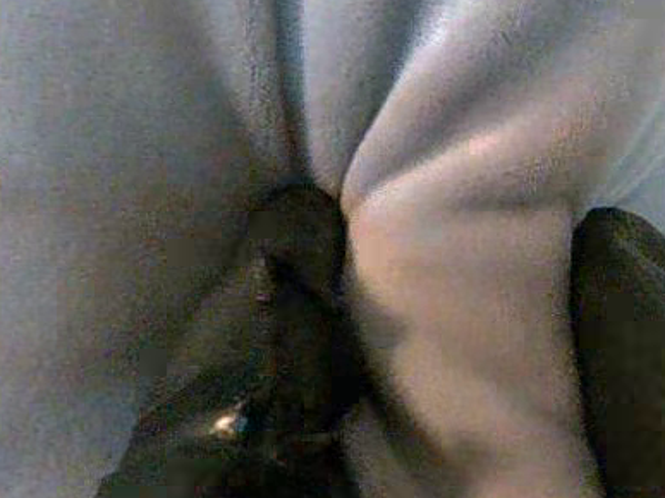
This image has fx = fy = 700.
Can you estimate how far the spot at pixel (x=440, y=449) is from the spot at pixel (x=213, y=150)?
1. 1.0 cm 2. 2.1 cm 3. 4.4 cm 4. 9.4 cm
3
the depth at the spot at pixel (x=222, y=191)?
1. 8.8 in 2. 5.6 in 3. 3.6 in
3
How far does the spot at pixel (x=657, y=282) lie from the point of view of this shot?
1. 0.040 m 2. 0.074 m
2
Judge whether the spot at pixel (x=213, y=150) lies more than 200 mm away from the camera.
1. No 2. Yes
1
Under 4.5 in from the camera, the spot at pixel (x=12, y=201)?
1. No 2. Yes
2
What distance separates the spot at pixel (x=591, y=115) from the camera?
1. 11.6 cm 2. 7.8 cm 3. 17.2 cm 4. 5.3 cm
2
